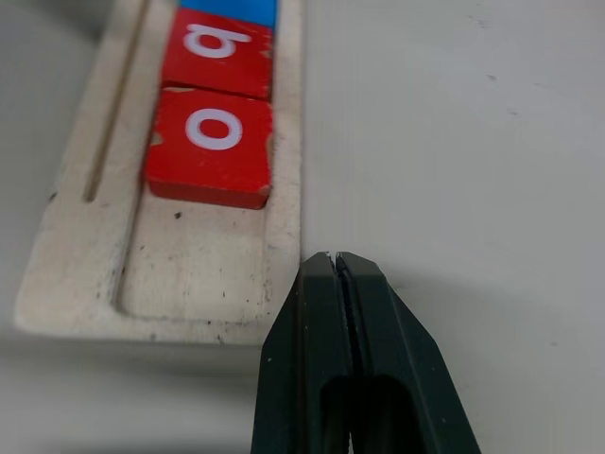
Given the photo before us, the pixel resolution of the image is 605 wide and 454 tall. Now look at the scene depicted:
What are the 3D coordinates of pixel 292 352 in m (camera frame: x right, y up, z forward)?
(-0.001, -0.022, 0.065)

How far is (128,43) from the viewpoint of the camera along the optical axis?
0.118 metres

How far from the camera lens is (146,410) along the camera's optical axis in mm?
81

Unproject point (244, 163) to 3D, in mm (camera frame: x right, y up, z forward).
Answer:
(-14, 17, 101)

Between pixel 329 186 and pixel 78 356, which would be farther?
pixel 329 186

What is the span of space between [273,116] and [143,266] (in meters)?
0.062

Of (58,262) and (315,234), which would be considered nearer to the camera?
(58,262)

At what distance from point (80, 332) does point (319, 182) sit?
0.249 ft

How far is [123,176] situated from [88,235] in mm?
19

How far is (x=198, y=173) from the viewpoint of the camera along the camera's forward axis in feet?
0.315

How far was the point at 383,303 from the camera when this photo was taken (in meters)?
0.072

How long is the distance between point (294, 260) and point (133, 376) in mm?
47

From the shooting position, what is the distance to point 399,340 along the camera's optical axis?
6.4 centimetres

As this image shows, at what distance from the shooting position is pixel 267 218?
0.105 metres

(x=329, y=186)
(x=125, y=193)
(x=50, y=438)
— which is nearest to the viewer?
(x=50, y=438)

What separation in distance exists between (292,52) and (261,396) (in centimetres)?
12.0

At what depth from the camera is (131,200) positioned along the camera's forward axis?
0.097 meters

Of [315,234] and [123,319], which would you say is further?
[315,234]

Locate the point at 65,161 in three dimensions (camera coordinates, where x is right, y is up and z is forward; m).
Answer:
(-0.061, 0.017, 0.097)

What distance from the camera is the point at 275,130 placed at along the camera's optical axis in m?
0.120

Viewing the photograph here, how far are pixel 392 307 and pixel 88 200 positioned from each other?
0.256ft

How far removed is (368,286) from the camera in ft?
0.248

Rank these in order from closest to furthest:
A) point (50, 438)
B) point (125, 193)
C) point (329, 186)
point (50, 438) < point (125, 193) < point (329, 186)
